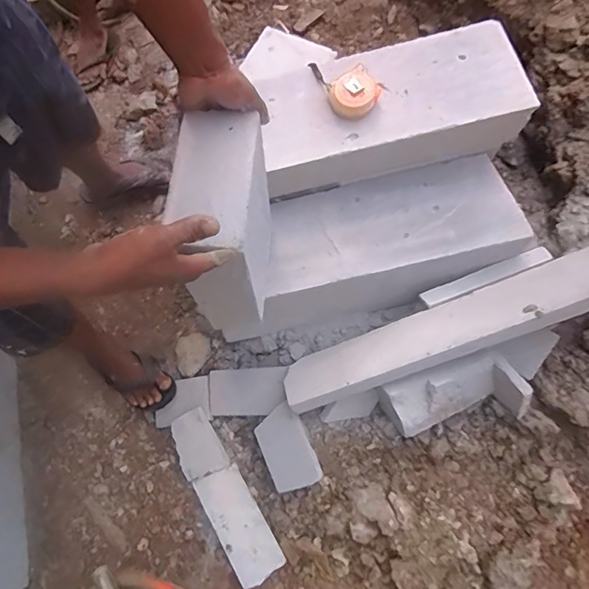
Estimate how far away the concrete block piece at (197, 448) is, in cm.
101.3
